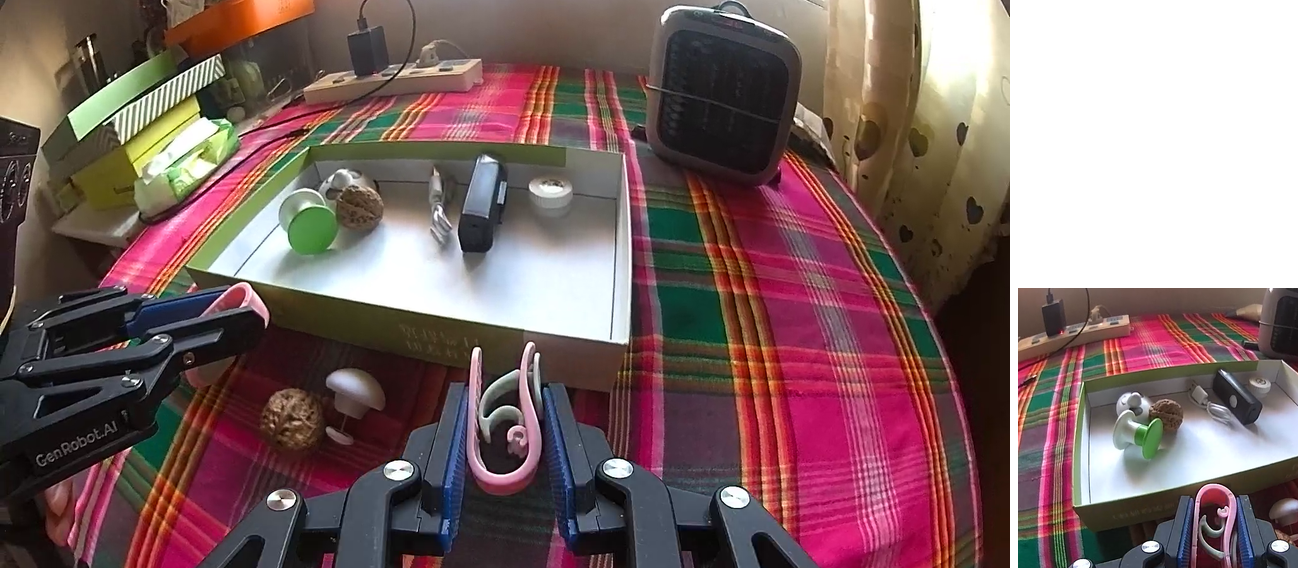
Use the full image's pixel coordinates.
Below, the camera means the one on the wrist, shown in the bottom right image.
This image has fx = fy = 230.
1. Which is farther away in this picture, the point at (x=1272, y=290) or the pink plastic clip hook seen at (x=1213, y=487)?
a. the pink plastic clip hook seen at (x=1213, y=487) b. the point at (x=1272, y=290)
b
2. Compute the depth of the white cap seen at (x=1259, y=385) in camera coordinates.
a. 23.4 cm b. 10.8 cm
a
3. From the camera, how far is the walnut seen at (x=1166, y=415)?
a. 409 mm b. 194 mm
b
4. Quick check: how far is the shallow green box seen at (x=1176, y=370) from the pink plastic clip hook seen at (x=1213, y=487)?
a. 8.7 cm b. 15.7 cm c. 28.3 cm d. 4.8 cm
b
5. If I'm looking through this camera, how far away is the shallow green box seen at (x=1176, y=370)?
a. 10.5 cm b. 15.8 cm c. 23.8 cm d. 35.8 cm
c
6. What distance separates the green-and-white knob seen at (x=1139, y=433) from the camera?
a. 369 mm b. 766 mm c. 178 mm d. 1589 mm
c
